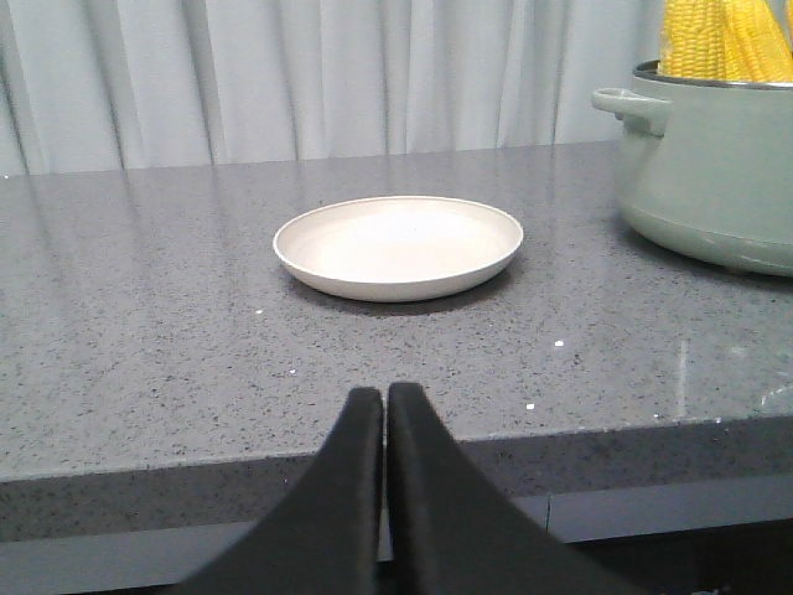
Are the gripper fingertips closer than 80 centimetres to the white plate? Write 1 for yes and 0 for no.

1

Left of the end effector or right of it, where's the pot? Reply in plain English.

It's right for the pot.

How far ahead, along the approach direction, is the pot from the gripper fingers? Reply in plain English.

Roughly 31.1 centimetres.

